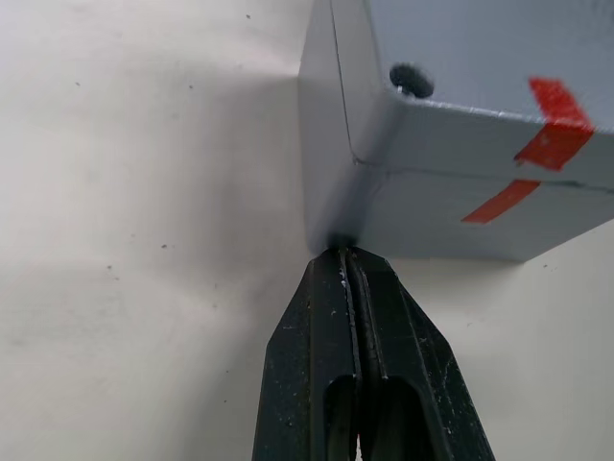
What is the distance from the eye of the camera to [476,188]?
0.07 meters

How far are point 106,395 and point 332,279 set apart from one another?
5.4 cm

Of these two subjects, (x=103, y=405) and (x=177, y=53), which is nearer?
(x=103, y=405)

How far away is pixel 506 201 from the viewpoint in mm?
75

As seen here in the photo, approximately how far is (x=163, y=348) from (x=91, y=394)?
16 mm

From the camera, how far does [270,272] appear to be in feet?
0.31

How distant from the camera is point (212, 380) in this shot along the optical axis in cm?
8.3

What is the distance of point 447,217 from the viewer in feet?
0.26

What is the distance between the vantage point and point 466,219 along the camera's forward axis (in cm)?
8.2

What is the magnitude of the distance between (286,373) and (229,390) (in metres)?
0.03

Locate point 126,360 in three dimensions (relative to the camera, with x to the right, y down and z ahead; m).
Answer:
(-0.039, 0.029, 0.082)

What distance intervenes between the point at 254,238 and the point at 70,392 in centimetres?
5.2

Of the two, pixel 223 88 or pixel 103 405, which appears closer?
pixel 103 405

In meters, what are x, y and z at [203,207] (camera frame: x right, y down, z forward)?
(-0.027, -0.005, 0.098)

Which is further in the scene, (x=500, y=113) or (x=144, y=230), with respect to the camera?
(x=144, y=230)

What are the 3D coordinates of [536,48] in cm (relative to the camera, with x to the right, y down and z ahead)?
(4.0, -3.1, 6.4)

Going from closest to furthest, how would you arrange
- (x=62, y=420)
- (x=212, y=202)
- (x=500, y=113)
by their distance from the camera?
(x=500, y=113) → (x=62, y=420) → (x=212, y=202)

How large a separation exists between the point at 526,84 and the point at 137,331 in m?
0.09

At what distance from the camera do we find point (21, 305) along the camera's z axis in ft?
0.27

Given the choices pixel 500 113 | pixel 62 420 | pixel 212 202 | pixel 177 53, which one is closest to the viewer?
pixel 500 113

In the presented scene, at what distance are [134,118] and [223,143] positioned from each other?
0.03m

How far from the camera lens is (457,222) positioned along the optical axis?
8.3 cm

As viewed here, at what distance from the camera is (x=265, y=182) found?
4.14 inches
